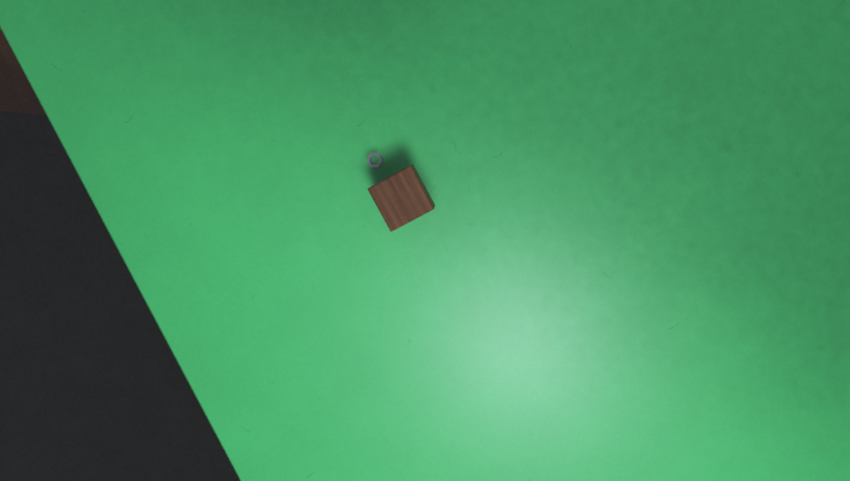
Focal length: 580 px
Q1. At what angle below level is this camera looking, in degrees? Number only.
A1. 81

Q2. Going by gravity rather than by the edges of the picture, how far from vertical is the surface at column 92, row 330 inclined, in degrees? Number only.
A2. 0

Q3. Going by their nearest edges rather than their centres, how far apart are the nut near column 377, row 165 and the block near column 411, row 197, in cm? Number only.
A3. 1

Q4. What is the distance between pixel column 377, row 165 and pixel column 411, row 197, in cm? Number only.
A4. 4

